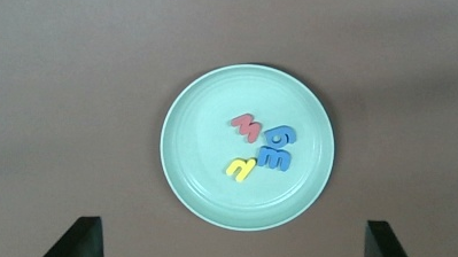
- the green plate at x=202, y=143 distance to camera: 20.9 inches
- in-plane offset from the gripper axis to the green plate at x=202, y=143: left 2.5 inches, then down 2.1 inches
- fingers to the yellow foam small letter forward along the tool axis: 14.2 inches
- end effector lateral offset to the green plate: left 2.5 inches
